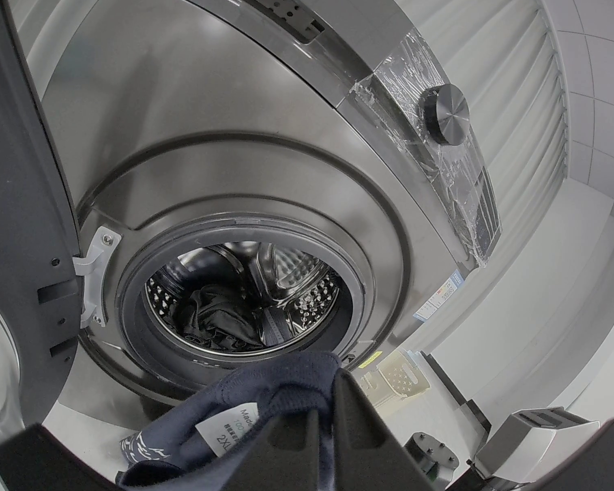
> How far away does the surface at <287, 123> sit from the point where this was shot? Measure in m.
Roughly 0.141m.
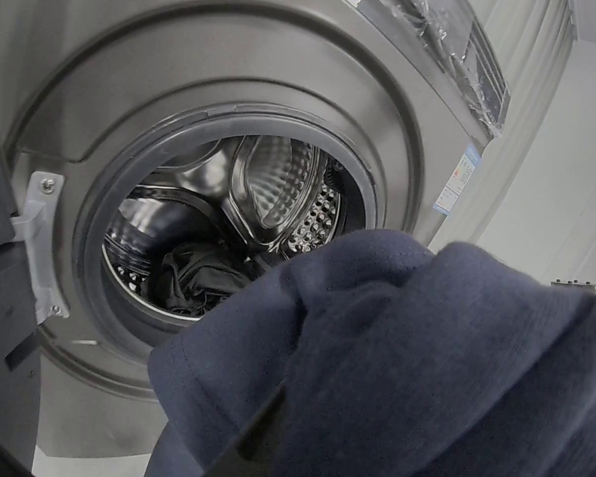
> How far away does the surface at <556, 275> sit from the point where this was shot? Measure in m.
Roughly 1.572m.
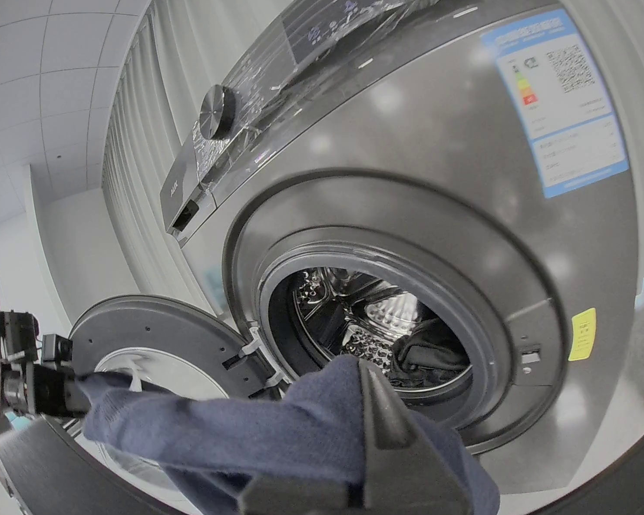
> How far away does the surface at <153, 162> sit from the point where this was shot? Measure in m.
Roughly 1.393m.
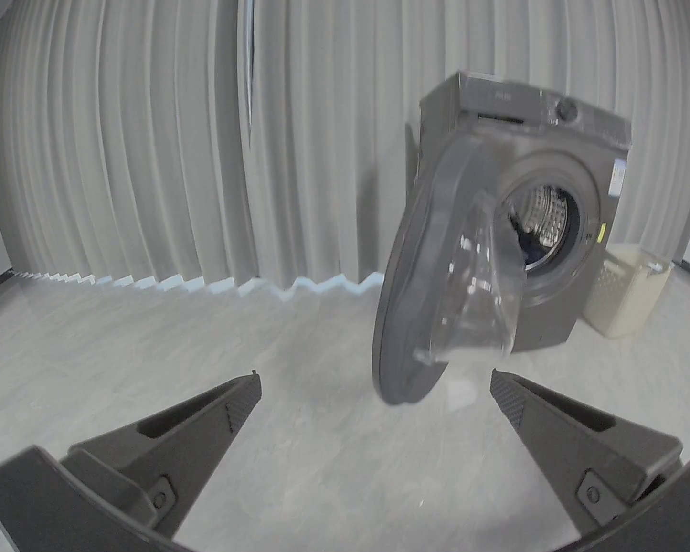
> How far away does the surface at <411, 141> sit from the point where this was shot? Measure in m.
Roughly 0.892m.
